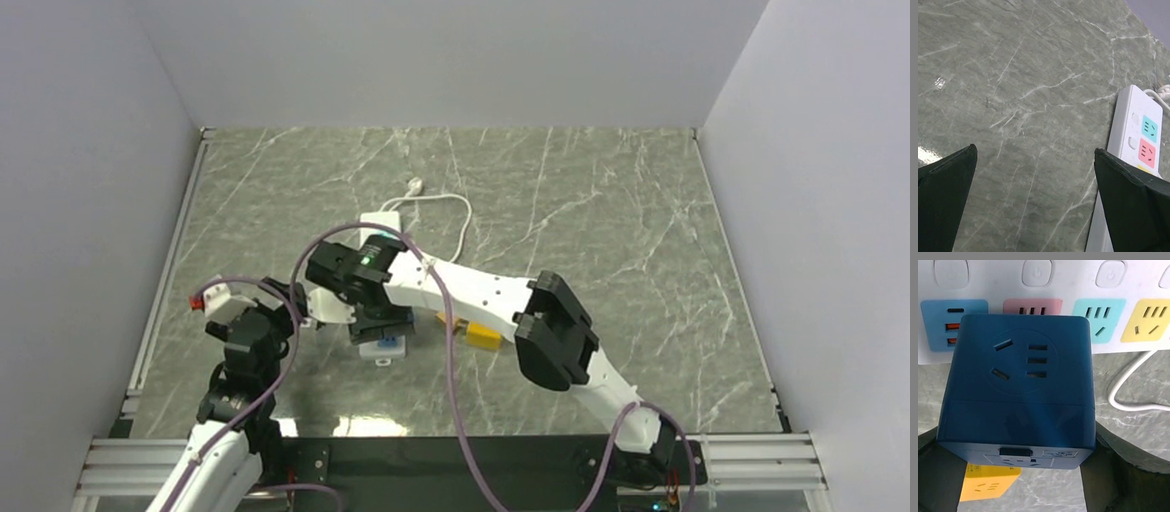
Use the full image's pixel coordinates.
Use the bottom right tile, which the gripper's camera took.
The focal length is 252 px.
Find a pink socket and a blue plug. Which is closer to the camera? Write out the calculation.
Pink socket: pixel (1014, 306), depth: about 13.4 cm
Blue plug: pixel (1017, 391), depth: about 9.8 cm
Depths: 9.8 < 13.4
Closer to the camera: blue plug
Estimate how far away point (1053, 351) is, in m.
0.107
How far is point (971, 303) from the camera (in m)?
0.127
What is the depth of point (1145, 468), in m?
0.065
